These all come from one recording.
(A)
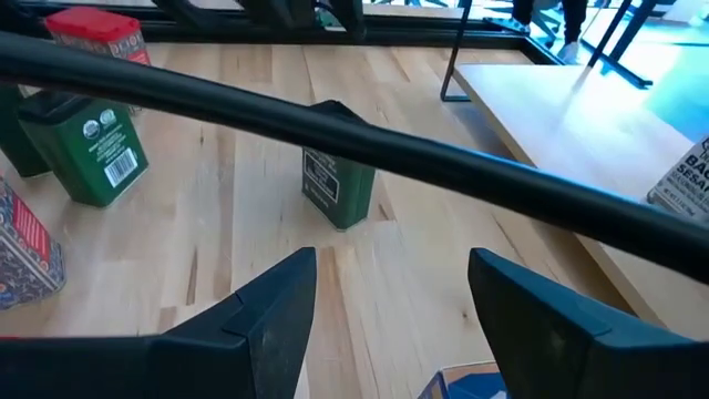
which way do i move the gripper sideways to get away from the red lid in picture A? right
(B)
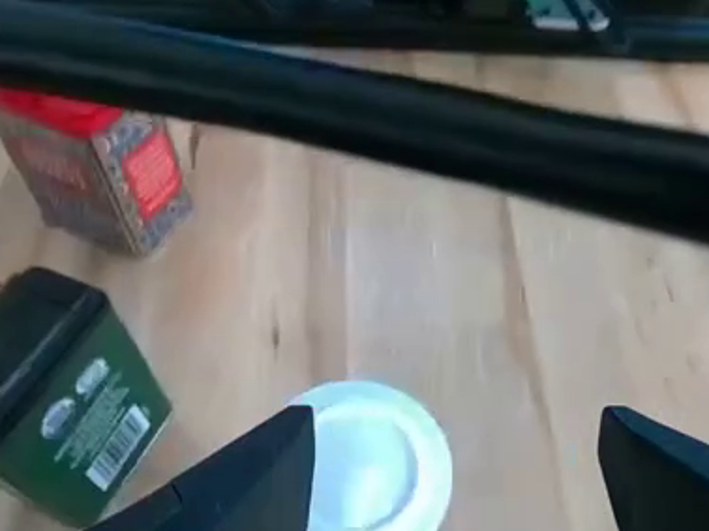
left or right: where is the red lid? left
